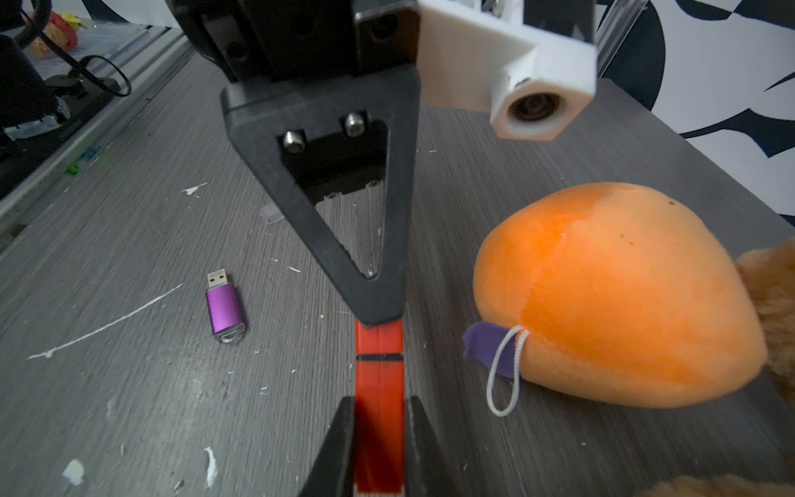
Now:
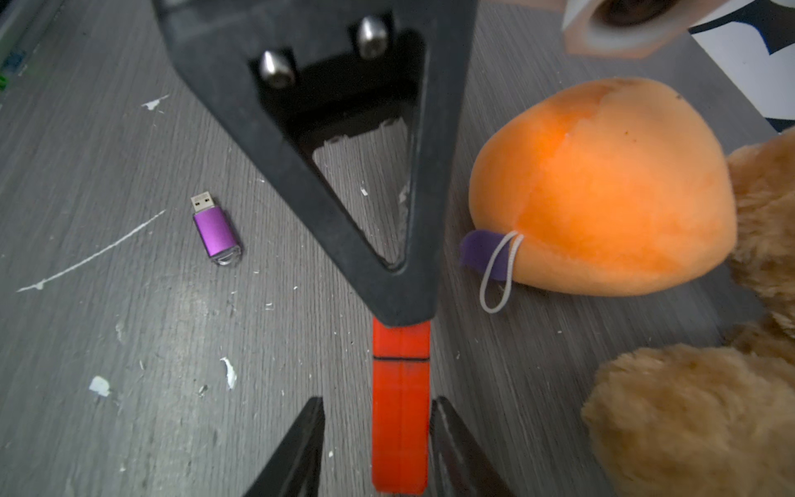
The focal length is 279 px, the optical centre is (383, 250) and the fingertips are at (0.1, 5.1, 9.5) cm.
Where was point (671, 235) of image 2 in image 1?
[688, 343]
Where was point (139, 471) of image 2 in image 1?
out of view
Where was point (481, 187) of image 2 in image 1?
[484, 279]
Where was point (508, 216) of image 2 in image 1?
[511, 310]
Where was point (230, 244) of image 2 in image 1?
[236, 321]
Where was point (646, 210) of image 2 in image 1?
[654, 314]
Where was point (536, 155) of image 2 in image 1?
[534, 251]
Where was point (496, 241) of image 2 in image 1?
[501, 335]
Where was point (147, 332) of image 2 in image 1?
[136, 412]
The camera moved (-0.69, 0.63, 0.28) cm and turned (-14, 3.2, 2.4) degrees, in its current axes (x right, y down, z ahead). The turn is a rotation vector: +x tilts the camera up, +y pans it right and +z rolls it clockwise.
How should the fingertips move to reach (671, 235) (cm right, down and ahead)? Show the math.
In image 1: (688, 343)
Lens distortion: small
Corrected for the turn = (688, 343) rotated by (14, -3.2, -2.4) degrees = (646, 258)
Disparity in x = 646 - 671 = -25 px
Pixels from centre = 646 - 383 = 263 px
Depth = (focal length * move right - pixels from centre * move ahead) / disparity = (279 * (-0.69) - 263 * 0.28) / (-25) = (-192.51 - 73.64) / (-25) = -266.15 / (-25) = 10.6 cm
Right of the camera = (x - centre x) * depth / focal length = (671 - 383) * 10.6 / 279 = 10.9 cm
Down from the camera = (y - centre y) * depth / focal length = (235 - 250) * 10.6 / 279 = -0.6 cm
Offset = (right, down, depth) - fingertips = (10.9, -0.6, 10.6) - (0.1, 5.1, 9.5) = (10.8, -5.7, 1.1) cm
Is that point where the fingertips would close? no
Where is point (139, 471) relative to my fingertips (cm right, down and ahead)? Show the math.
In image 1: out of view, so can't triangulate
Depth by eye: about 12.6 cm
Right of the camera: about -11.1 cm
Down from the camera: about 9.4 cm
Offset = (right, down, depth) - fingertips = (-11.1, 9.4, 12.6) - (0.1, 5.1, 9.5) = (-11.2, 4.3, 3.1) cm
Is that point where the fingertips would close? no
